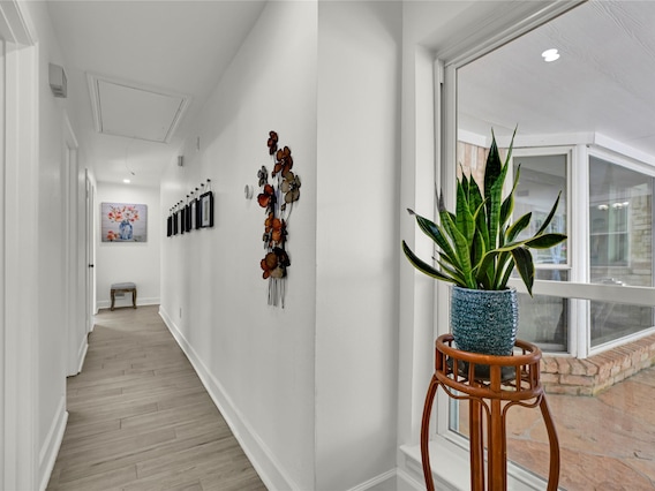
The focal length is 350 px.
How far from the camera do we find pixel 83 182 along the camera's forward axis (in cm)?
366

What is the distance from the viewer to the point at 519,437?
53.1 inches

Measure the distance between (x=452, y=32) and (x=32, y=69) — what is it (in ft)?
5.73

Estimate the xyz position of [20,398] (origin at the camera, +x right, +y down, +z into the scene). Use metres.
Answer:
(-1.27, 0.63, 1.46)

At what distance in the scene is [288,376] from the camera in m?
1.57

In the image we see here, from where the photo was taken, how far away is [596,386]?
3.79 feet

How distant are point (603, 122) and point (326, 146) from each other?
2.98 feet

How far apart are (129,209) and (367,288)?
655 cm

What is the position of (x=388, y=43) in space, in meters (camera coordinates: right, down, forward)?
(0.26, -0.87, 1.52)

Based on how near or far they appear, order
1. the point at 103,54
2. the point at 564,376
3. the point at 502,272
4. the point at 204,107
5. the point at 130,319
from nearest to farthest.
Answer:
1. the point at 502,272
2. the point at 564,376
3. the point at 103,54
4. the point at 204,107
5. the point at 130,319

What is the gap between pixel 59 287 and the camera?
2.14 meters

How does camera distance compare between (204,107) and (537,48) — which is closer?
(537,48)

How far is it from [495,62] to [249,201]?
133 cm

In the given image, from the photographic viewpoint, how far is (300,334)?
147cm

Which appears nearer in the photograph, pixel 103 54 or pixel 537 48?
pixel 537 48

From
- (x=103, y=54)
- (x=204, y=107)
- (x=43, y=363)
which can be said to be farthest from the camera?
(x=204, y=107)

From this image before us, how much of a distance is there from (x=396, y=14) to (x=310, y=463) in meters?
1.91

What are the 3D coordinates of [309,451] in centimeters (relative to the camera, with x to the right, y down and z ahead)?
(-7, 81, 140)

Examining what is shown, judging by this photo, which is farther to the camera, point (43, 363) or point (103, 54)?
point (103, 54)

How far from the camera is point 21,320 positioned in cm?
146

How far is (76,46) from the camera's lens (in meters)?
2.18

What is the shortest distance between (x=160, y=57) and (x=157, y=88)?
0.51 m

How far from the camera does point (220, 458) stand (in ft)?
6.38
